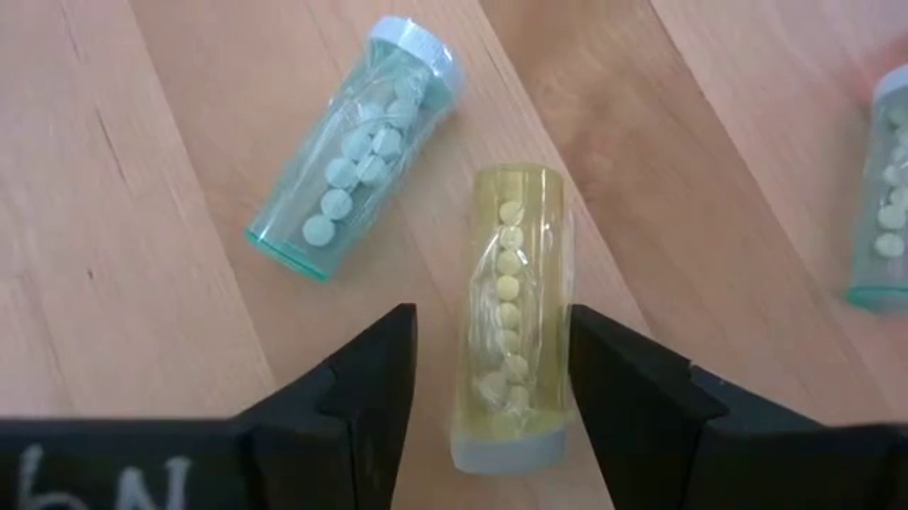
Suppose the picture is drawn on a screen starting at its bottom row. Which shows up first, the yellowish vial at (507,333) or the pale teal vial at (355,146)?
the yellowish vial
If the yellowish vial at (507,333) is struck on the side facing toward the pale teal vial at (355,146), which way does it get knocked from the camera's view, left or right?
right
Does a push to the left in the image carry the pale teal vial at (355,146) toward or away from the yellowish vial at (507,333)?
away from
